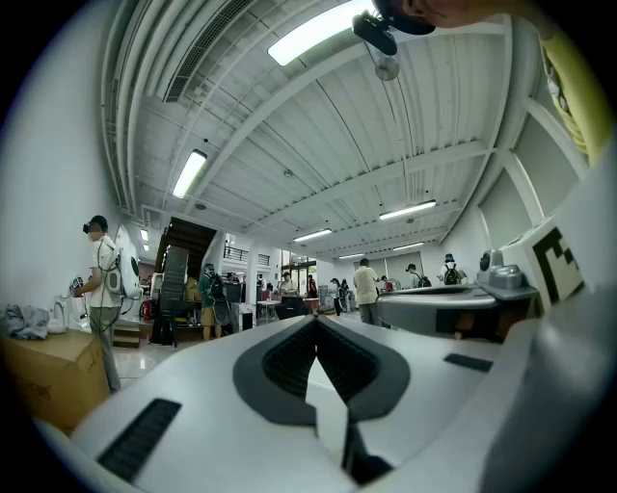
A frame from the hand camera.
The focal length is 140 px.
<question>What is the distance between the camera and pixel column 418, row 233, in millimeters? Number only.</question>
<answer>4565</answer>
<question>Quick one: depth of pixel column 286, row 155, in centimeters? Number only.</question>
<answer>182.3</answer>
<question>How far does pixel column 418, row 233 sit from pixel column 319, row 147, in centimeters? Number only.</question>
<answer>480.3</answer>
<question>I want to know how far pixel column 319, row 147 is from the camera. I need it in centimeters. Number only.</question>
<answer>172.3</answer>
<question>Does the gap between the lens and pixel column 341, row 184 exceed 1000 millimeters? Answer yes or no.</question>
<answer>yes</answer>
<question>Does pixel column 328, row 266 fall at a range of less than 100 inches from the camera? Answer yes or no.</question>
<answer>no</answer>
